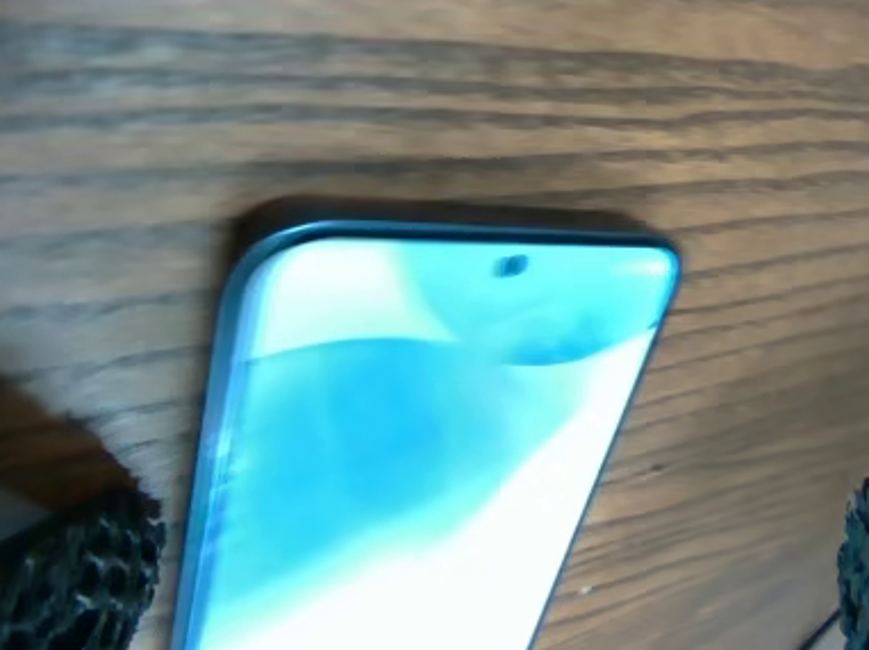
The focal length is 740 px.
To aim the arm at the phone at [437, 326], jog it 8 millimetres to the left and 20 millimetres up.
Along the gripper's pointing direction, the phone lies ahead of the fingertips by 17 millimetres.
